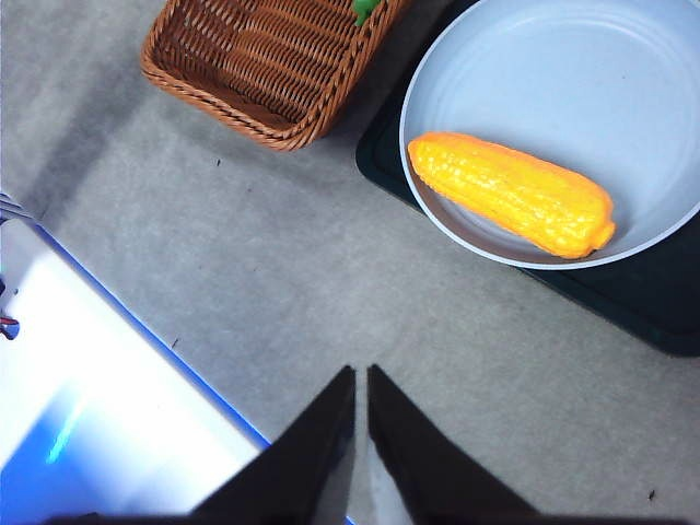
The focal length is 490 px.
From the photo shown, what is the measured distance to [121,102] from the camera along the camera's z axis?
0.500m

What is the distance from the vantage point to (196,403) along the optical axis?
38.7 centimetres

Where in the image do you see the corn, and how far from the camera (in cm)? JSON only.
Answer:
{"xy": [512, 191], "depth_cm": 29.2}

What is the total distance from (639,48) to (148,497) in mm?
475

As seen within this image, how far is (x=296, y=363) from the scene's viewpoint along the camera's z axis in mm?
367

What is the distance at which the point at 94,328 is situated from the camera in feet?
1.449

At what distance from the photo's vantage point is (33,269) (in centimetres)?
48.7

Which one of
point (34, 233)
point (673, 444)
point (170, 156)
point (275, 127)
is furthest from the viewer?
point (34, 233)

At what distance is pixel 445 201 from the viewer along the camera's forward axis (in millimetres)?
337

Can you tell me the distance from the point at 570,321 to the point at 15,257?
517 millimetres

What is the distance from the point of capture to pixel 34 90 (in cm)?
55.9

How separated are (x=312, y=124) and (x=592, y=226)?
187 millimetres

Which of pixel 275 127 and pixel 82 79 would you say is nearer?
pixel 275 127

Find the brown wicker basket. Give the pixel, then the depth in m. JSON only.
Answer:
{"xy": [264, 54], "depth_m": 0.429}

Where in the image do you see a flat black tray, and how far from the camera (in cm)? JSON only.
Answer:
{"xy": [645, 295], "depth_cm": 29.2}

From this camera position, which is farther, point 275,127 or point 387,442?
point 275,127

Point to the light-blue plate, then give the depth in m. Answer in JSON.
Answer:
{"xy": [570, 66], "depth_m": 0.335}

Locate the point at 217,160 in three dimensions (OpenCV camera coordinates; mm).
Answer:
(-125, -89, 438)

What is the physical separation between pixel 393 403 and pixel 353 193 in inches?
11.59

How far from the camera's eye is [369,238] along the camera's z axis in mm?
367

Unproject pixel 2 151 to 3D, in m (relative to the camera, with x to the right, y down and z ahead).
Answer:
(-0.400, -0.123, 0.555)
